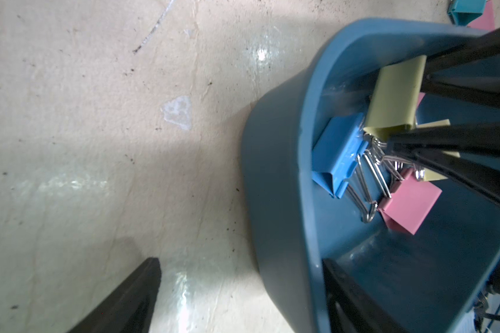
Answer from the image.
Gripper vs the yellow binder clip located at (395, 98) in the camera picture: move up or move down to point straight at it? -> Up
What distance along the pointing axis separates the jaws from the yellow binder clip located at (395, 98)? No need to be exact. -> 0.06 m
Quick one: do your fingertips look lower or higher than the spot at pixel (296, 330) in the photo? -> Higher
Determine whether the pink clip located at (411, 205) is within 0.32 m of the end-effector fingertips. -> Yes
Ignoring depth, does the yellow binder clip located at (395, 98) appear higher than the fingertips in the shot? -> Yes
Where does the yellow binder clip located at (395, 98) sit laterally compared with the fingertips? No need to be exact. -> Right by 0.09 m
